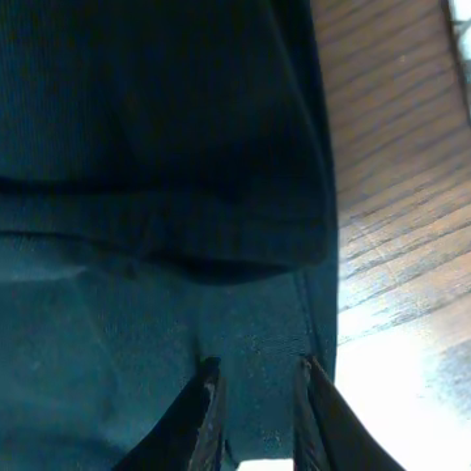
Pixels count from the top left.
The dark fabric at (93, 244) lies roughly 6.2 centimetres from the fingertips.
